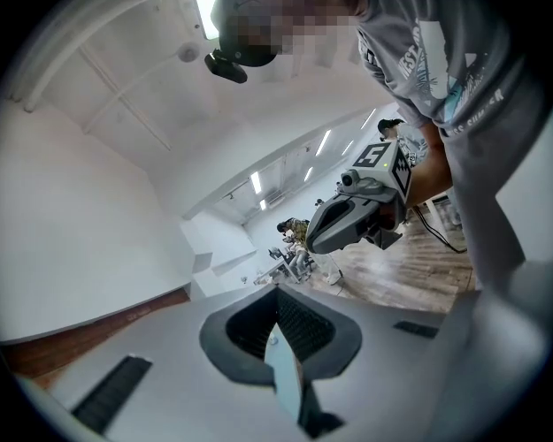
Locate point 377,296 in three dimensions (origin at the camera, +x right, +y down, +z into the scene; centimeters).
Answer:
(120.1, 90.3, 125.5)

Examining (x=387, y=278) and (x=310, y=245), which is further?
(x=387, y=278)

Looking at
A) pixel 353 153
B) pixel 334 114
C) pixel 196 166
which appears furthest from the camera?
pixel 353 153

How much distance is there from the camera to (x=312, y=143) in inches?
146.82

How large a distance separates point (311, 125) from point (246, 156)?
3.438 feet

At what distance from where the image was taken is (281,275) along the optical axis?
13.795 feet

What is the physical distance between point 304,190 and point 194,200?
4.979 m

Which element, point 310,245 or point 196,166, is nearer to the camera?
point 310,245

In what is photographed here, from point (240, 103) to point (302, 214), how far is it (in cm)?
454.4

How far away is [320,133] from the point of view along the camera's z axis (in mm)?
1820

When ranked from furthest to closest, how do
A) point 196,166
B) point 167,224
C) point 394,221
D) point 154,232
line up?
point 196,166, point 167,224, point 154,232, point 394,221

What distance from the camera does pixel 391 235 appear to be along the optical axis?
185mm

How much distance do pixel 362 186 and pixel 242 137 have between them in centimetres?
182.3

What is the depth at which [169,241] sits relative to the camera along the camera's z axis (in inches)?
47.02

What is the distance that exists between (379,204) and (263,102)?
2378 millimetres

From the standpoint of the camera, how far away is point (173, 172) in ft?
4.731

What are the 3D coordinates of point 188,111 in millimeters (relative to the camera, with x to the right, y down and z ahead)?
(-1202, -1490, 1318)

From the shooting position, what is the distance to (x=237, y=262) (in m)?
3.105

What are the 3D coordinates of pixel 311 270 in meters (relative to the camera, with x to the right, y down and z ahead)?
(1.001, 1.417, 3.602)

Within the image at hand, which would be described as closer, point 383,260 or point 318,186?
point 383,260

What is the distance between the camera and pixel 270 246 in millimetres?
5354

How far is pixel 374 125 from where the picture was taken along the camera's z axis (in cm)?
413.5

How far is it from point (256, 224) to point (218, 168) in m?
4.096
